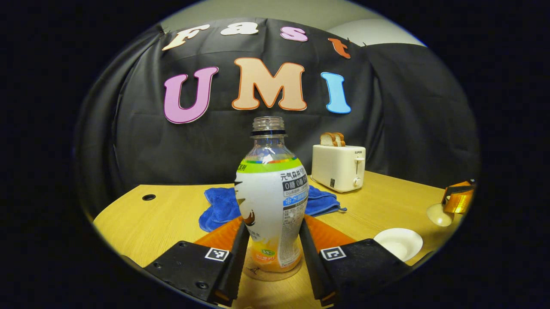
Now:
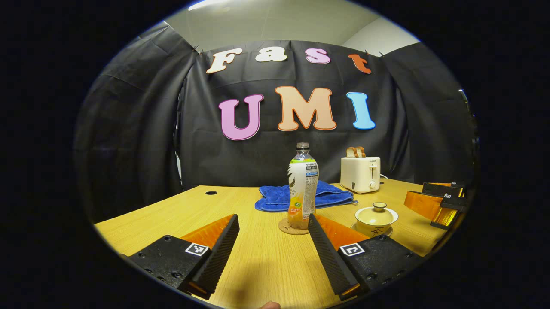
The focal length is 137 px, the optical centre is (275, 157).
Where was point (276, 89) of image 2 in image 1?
[236, 60]
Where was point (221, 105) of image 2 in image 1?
[166, 83]
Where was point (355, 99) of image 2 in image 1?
[330, 80]
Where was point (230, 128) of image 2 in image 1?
[174, 109]
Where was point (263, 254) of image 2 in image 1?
out of view
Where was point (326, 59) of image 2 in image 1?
[303, 38]
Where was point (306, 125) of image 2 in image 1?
[269, 103]
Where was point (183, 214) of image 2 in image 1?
[118, 234]
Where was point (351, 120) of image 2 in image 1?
[324, 102]
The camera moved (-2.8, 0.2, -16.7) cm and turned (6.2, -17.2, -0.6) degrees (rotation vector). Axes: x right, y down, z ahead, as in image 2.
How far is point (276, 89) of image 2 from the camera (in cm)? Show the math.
Same point in image 1: (236, 60)
Lens distortion: too large to triangulate
Estimated depth ≈ 71.3 cm
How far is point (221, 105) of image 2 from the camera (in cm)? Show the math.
Same point in image 1: (166, 83)
Lens distortion: too large to triangulate
Estimated depth ≈ 73.2 cm
